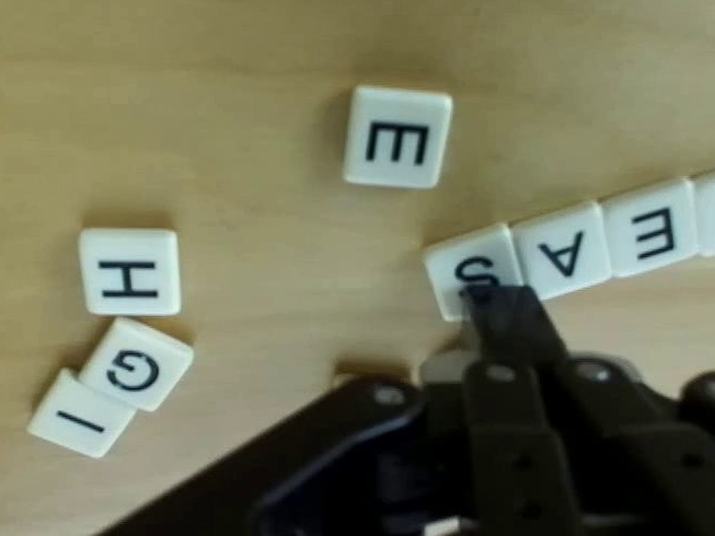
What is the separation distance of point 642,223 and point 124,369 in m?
0.11

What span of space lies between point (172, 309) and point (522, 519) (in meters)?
0.10

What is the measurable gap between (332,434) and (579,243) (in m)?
0.08

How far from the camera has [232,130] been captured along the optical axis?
151 mm

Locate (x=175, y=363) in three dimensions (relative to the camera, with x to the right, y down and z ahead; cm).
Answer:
(-3.9, 2.1, 17.6)

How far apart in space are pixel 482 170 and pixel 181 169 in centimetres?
5.9

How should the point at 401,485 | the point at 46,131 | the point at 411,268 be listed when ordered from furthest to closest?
the point at 411,268, the point at 46,131, the point at 401,485

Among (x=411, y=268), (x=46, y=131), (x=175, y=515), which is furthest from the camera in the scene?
(x=411, y=268)

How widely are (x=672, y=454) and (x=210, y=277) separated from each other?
0.330 feet

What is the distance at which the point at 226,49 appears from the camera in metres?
0.14

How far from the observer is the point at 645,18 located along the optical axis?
14.6 centimetres

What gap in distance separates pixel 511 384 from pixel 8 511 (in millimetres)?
141

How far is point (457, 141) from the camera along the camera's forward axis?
0.16 metres

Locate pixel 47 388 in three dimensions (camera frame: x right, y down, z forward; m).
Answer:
(-0.070, 0.027, 0.182)

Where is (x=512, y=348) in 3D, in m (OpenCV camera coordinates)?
(0.027, 0.014, 0.139)

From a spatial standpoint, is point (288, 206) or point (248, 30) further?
point (288, 206)

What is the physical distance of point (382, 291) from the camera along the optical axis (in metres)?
0.17

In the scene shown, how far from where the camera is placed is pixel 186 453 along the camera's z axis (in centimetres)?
19.6

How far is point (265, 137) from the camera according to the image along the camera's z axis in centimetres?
15.3

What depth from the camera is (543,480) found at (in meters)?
0.10

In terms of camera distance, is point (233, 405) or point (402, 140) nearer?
point (402, 140)

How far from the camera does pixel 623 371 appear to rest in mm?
130
